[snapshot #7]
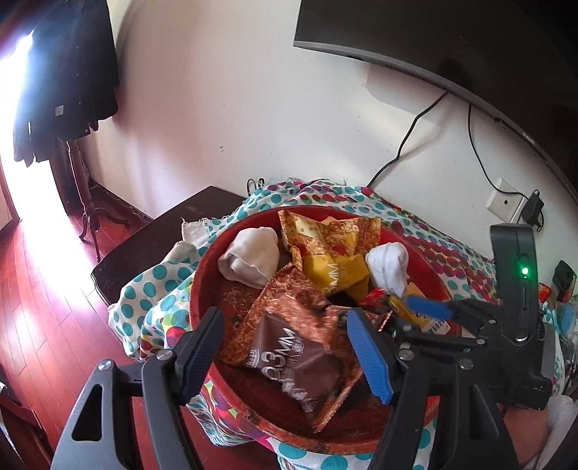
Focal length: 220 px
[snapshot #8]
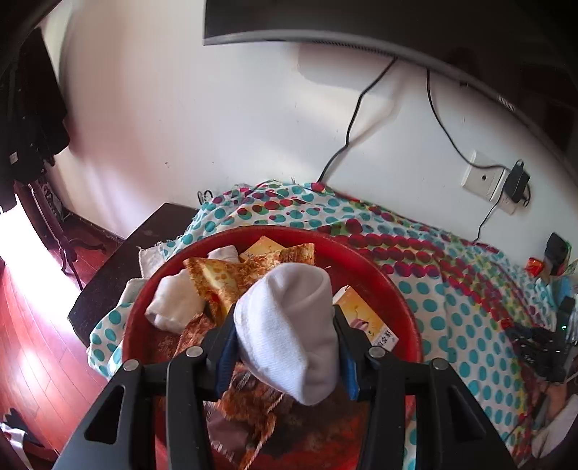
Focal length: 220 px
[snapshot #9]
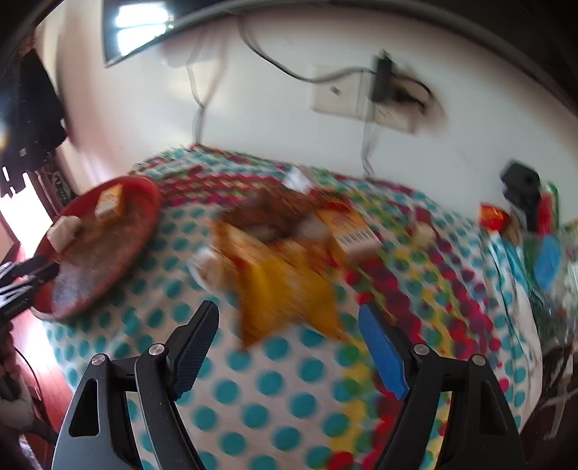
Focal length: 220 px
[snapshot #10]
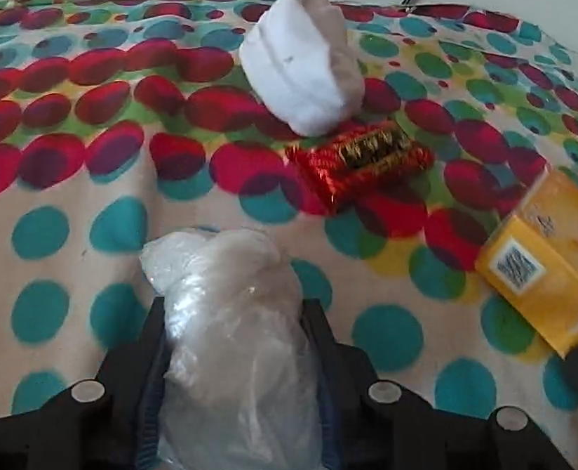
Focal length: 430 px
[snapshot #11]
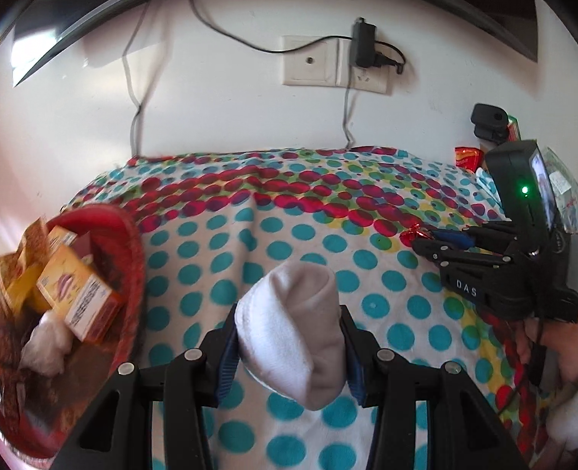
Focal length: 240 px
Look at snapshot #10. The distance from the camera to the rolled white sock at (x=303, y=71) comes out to 14.9 cm.
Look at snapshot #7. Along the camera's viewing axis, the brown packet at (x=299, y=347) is 16.0 cm out.
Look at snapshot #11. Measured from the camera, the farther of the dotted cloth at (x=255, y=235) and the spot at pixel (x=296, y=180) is the spot at pixel (x=296, y=180).
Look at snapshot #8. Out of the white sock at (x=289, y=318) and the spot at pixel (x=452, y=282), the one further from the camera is the spot at pixel (x=452, y=282).
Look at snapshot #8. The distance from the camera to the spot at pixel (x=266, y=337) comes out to 7.6 cm.
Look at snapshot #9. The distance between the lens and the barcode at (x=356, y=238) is 24.4 cm.
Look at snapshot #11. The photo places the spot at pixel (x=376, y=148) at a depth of 38.8 cm.
